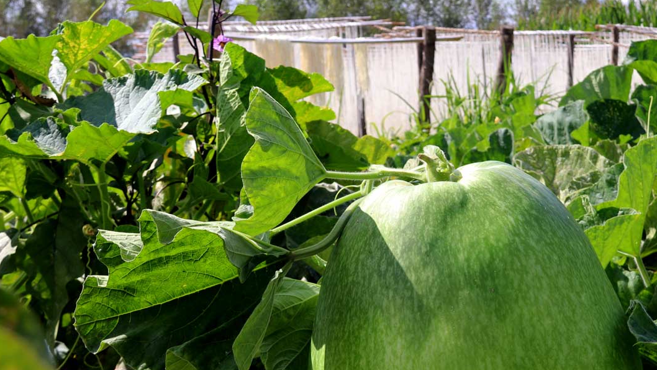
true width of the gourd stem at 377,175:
0.9 cm
